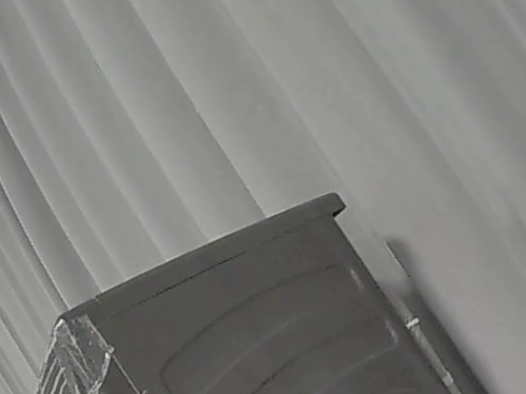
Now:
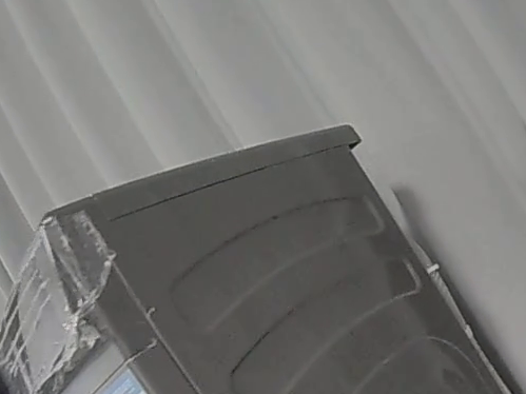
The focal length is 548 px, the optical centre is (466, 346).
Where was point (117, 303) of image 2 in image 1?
[117, 388]
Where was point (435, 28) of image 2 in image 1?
[420, 89]
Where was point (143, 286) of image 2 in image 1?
[138, 371]
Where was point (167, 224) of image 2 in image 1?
[158, 316]
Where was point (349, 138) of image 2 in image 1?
[334, 206]
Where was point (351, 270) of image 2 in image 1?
[329, 335]
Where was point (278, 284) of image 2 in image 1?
[257, 358]
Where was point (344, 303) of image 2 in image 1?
[319, 368]
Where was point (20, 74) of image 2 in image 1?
[62, 122]
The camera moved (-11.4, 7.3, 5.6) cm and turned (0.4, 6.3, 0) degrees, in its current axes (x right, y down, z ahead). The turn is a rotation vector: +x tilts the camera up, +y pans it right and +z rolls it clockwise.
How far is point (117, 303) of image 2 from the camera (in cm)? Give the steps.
Same point in image 1: (117, 388)
Lens distortion: too large to triangulate
Depth ≈ 35.7 cm
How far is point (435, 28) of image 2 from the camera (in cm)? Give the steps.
Same point in image 1: (420, 89)
Lens distortion: too large to triangulate
Depth ≈ 73.4 cm
